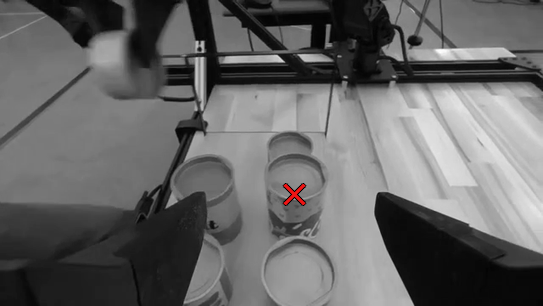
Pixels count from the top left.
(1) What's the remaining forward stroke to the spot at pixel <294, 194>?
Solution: around 14.4cm
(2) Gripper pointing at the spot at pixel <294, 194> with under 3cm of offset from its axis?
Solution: no
